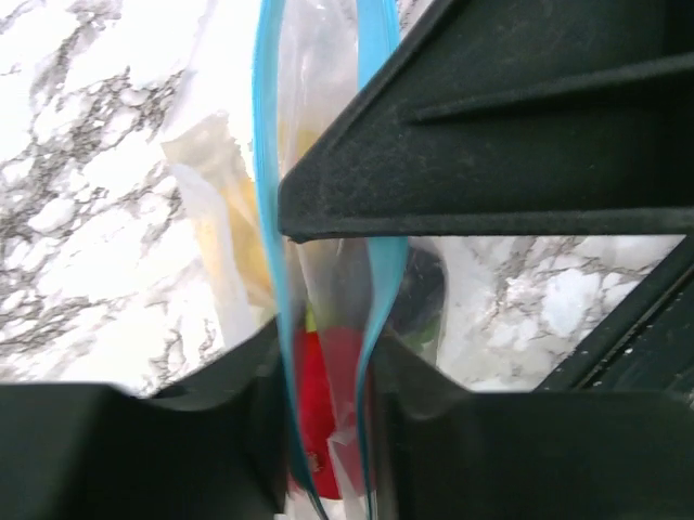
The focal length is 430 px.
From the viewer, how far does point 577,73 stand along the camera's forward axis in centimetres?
7.4

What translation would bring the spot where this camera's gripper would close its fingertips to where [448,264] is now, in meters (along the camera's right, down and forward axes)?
(0.085, -0.019, 0.188)

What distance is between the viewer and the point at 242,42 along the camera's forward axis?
352mm

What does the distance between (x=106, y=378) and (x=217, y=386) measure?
31.2 cm

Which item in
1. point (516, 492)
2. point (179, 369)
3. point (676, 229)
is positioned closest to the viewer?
point (516, 492)

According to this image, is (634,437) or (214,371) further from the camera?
(214,371)

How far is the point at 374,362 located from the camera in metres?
0.095

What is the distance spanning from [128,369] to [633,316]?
0.403 metres

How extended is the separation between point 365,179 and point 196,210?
283mm

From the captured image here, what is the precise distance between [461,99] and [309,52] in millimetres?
312

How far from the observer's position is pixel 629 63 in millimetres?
71

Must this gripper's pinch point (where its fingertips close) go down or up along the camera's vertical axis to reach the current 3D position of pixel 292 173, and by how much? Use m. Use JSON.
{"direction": "up", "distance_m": 0.039}

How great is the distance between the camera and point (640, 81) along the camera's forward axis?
0.062 meters

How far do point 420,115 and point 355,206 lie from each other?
0.022 meters

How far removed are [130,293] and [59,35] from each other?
8.95 inches

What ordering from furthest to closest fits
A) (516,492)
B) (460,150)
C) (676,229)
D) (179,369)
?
(179,369) → (460,150) → (676,229) → (516,492)

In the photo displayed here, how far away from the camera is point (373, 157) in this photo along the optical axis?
0.088 m

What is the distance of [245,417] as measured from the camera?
0.230 ft

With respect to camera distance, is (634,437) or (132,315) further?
(132,315)

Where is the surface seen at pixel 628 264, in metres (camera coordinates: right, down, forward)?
(0.223, 0.000, 0.337)

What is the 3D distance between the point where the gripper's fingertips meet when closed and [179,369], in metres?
0.231

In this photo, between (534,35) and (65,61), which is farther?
(65,61)

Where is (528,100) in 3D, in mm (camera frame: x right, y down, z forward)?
(31, -28, 72)

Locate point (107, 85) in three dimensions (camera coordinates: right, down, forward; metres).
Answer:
(-0.202, -0.150, 0.350)

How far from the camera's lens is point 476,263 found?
33.7 centimetres

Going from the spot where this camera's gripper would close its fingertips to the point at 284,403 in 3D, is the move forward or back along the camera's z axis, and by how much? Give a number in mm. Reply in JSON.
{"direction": "back", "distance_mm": 42}

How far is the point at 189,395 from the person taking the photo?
0.227ft
